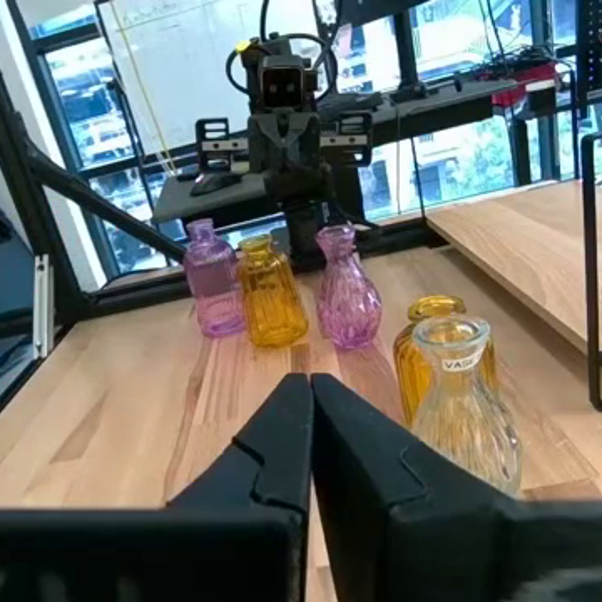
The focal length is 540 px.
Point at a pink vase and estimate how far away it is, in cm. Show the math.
Location: (346, 300)
Edge pixels: (340, 225), (354, 347)
Span in pixels = √((354 - 340)² + (347 - 225)²) = 123 px
Actual span ≈ 11.5 cm
Depth = focal length × actual span / span in pixels = 540 × 11.5 / 123 = 50.5 cm
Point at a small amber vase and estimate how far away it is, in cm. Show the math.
Location: (276, 323)
Edge pixels: (250, 238), (283, 345)
Span in pixels = √((283 - 250)² + (345 - 238)²) = 112 px
Actual span ≈ 11.4 cm
Depth = focal length × actual span / span in pixels = 540 × 11.4 / 112 = 55.0 cm
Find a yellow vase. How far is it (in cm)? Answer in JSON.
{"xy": [413, 370], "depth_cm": 32.1}
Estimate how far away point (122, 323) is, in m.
0.738
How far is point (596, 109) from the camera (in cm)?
241.8
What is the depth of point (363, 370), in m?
0.471
